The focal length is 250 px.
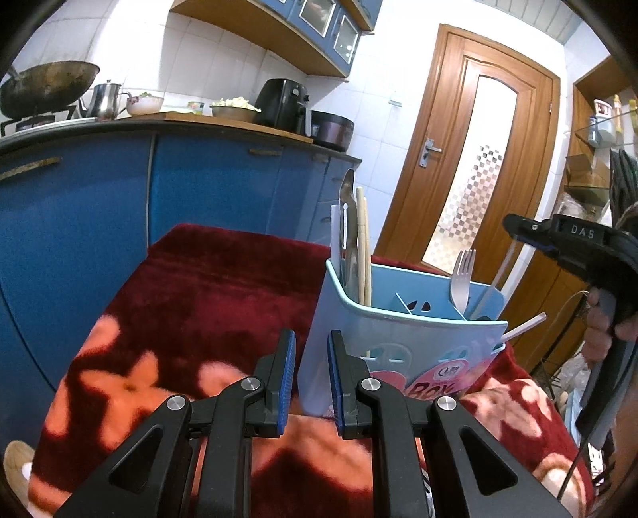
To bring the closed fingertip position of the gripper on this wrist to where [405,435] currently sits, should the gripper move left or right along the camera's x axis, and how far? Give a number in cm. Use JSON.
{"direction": "right", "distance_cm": 2.6}

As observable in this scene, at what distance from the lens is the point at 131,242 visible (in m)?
0.420

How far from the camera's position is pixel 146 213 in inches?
17.07

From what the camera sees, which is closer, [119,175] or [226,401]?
[226,401]

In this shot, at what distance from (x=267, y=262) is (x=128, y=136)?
36.7 centimetres

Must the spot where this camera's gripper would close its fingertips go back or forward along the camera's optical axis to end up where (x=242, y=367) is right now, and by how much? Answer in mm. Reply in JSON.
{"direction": "forward", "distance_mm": 72}

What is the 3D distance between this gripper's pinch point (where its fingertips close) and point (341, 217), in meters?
0.078

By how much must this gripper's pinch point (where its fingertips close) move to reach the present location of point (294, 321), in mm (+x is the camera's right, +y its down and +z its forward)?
(-20, 18, 129)

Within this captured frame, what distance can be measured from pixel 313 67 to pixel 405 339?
1.611m

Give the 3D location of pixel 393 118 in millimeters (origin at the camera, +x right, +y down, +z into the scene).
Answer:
(474, -908, 1195)

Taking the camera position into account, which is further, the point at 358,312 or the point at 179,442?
the point at 358,312

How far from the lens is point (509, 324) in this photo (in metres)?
1.003

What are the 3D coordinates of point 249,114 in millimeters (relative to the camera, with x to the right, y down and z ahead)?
(-237, -584, 751)

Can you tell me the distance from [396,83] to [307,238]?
3.634 ft

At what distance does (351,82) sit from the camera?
1.203 m

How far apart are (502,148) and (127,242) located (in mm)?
1696

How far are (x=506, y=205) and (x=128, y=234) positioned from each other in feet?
5.436

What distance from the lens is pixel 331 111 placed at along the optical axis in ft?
4.373

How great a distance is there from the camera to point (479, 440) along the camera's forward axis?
4.6cm

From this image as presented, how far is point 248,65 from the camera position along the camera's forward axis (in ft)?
2.926

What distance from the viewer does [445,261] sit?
1360mm

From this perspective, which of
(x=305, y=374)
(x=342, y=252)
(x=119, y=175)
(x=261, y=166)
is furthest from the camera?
(x=261, y=166)

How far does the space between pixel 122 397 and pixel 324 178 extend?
115.5 centimetres

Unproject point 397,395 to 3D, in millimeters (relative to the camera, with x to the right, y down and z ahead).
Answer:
(28, 41, 72)

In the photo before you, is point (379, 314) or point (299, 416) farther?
point (299, 416)

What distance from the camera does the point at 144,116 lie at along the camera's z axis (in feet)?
1.139

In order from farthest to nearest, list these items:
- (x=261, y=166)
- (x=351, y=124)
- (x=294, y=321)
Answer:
(x=351, y=124) > (x=261, y=166) > (x=294, y=321)
